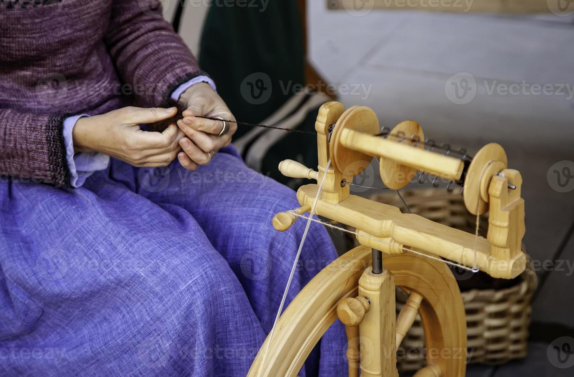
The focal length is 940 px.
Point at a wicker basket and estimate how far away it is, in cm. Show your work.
Pixel: (479, 304)
Endpoints: (423, 190), (502, 362)
Size in the image = sqrt((502 - 423)**2 + (362 - 190)**2) = 189 px
Physical size ~ 41.6 cm
Depth = focal length * physical size / size in the image = 940 * 41.6 / 189 = 206.9 cm
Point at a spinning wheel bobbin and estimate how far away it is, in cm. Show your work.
Pixel: (483, 176)
Endpoints: (469, 211), (495, 143)
Size in the image = sqrt((495 - 469)**2 + (211 - 143)**2) = 73 px
Physical size ~ 9.5 cm
Depth = focal length * physical size / size in the image = 940 * 9.5 / 73 = 122.3 cm
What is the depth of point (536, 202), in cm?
280.9
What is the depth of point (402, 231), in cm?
130.3
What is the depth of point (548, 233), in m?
2.627
